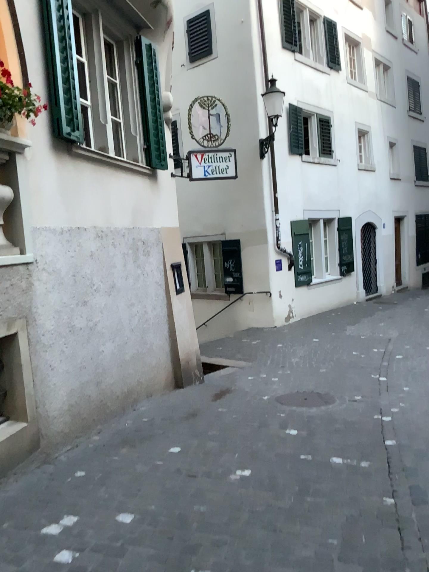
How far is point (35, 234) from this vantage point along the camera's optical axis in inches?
148

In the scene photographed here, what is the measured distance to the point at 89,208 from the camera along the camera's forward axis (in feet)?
15.0

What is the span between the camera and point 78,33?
13.9 feet

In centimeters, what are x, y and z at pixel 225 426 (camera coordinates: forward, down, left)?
(446, 138, -11)

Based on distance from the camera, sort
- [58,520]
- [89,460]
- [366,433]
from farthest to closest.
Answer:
[366,433]
[89,460]
[58,520]

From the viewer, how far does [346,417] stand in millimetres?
4637

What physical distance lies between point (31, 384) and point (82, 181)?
1.93 metres

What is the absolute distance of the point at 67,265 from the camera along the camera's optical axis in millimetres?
4141

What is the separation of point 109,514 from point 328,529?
4.08ft

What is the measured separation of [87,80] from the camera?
4.45 m

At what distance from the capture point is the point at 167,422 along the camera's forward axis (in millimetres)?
4641

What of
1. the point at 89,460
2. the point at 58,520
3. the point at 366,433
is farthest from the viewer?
the point at 366,433

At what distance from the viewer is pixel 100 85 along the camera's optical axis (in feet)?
15.7

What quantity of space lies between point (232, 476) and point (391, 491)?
104 centimetres

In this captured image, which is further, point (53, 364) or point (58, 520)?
point (53, 364)

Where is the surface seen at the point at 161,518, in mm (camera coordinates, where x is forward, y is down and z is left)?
(2713, 1361, 300)

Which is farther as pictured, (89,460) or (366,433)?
(366,433)

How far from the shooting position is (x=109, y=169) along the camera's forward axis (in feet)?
16.4

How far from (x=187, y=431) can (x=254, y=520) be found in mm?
1719

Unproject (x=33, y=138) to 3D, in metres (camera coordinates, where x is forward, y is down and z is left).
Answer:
(3.79, -1.13, 1.44)

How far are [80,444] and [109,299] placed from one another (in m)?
1.46

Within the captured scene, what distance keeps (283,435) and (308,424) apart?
40cm
